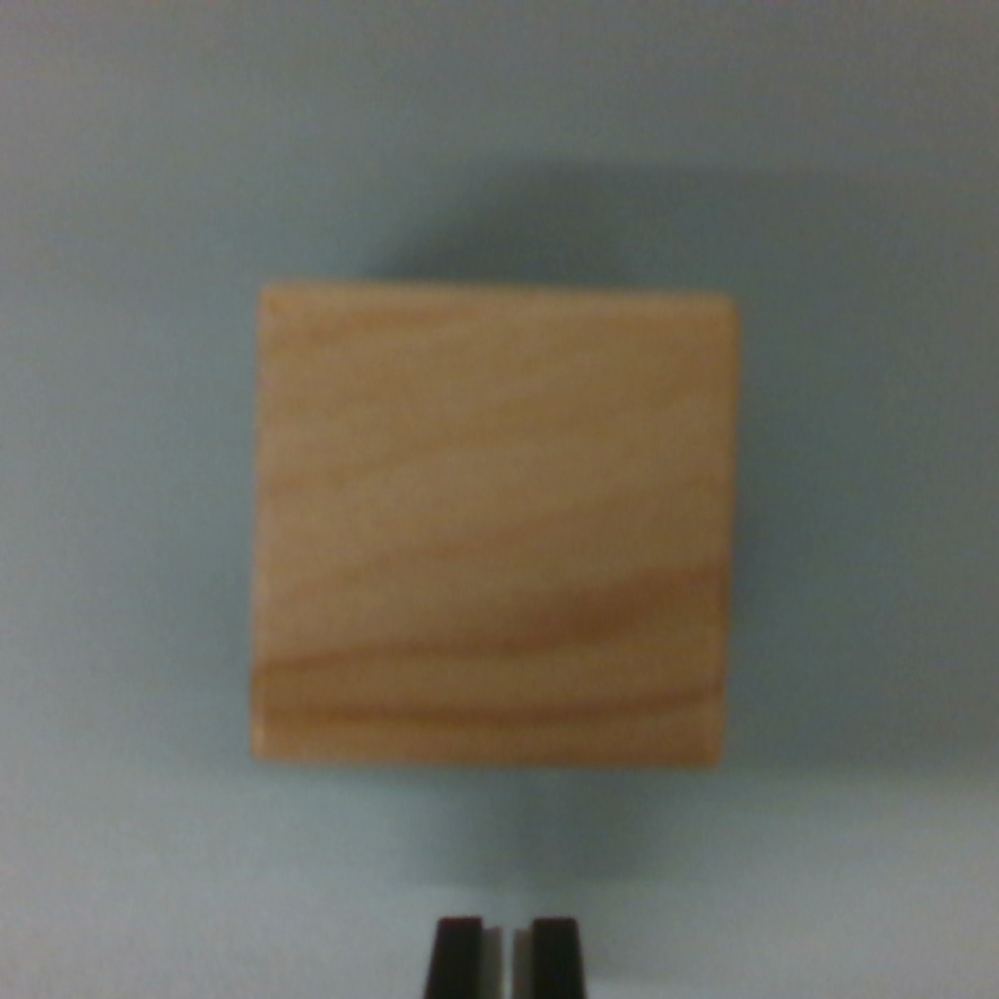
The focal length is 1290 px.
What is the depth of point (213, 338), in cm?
15.6
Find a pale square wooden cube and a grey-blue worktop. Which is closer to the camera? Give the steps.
Pale square wooden cube: pixel (497, 527), depth ≈ 12.1 cm
Grey-blue worktop: pixel (15, 531), depth ≈ 15.7 cm
Comparison: 12.1 < 15.7
Answer: pale square wooden cube
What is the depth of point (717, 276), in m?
0.158
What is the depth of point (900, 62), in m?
0.156
